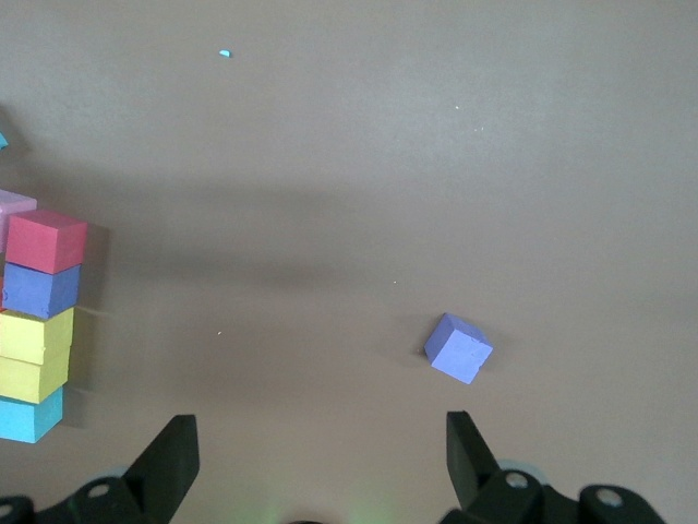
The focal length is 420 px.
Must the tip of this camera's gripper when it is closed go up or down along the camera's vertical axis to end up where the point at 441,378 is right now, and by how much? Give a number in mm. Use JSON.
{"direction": "down", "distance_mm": 105}

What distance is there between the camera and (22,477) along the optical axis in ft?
2.213

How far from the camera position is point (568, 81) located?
502 millimetres

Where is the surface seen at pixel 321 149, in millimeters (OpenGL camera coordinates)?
(-38, 144, -530)

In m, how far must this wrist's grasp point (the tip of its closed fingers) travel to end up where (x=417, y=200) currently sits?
0.416

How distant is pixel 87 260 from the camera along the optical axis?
22.75 inches

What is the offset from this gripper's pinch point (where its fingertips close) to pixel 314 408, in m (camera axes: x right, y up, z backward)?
(-0.044, -0.156, -0.463)

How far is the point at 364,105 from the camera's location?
0.515 m

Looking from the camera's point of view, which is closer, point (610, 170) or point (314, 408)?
point (610, 170)

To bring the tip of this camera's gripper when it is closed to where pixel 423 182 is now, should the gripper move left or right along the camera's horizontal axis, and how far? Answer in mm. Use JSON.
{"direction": "right", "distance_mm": 103}

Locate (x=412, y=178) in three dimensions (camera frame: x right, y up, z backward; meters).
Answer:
(0.078, 0.108, -0.536)

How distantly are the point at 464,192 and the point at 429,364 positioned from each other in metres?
0.245

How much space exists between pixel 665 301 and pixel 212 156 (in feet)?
2.086

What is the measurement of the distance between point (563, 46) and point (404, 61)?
187 mm

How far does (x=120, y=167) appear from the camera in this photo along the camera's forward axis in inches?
21.39

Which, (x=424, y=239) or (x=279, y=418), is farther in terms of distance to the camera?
(x=279, y=418)

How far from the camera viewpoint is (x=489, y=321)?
58.4cm

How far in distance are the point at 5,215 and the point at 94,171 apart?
0.364 feet

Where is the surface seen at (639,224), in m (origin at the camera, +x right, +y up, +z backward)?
(0.374, 0.051, -0.543)

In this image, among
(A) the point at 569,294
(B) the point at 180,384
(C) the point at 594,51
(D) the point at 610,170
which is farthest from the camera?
(B) the point at 180,384

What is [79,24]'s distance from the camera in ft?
1.642

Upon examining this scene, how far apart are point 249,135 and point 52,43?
0.257m

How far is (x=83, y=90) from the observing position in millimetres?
520

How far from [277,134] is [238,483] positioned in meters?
0.535

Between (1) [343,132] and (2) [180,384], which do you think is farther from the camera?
(2) [180,384]

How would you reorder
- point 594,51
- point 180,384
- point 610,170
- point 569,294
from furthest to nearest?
1. point 180,384
2. point 569,294
3. point 610,170
4. point 594,51

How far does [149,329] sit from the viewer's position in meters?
0.602
